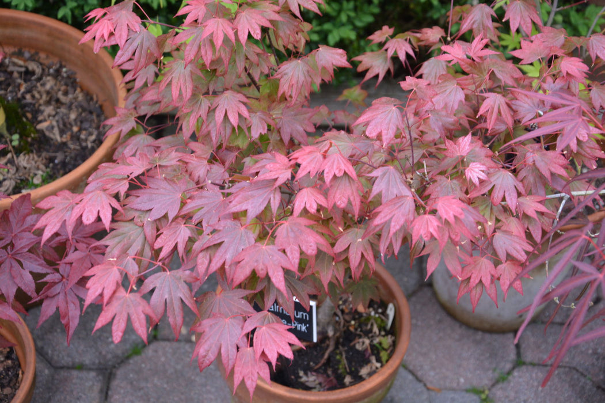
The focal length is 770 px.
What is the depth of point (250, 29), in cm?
82.3
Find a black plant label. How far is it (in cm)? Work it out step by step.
Position in the image: (299, 320)
Edge pixels: (254, 303), (316, 329)
Apparent span = sqrt((316 - 254)**2 + (329 - 303)**2) = 67 px
True span ~ 8.2 cm
Distance from the camera = focal length * true span / apparent span = 770 * 8.2 / 67 = 94.2 cm
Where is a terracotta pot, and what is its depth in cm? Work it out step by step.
Position in the image: (362, 388)
Edge pixels: (235, 401), (409, 323)
Apparent span = sqrt((409 - 235)**2 + (401 - 323)**2) = 191 px
True span ~ 24.0 cm
Distance from the camera = focal length * true span / apparent span = 770 * 24.0 / 191 = 96.8 cm
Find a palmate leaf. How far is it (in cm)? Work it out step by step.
Position in the image: (61, 299)
Edge pixels: (59, 265), (68, 345)
Apparent span = sqrt((68 - 59)**2 + (345 - 265)**2) = 81 px
True span ~ 9.1 cm
Distance from the camera = focal length * true span / apparent span = 770 * 9.1 / 81 = 86.5 cm
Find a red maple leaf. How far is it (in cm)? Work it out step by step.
Position in the image: (170, 295)
Edge pixels: (164, 270), (178, 338)
Apparent span = sqrt((178 - 164)**2 + (338 - 270)**2) = 69 px
True span ~ 7.0 cm
Distance from the camera = focal length * true span / apparent span = 770 * 7.0 / 69 = 78.1 cm
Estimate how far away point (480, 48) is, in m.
0.856
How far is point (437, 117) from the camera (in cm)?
84.0
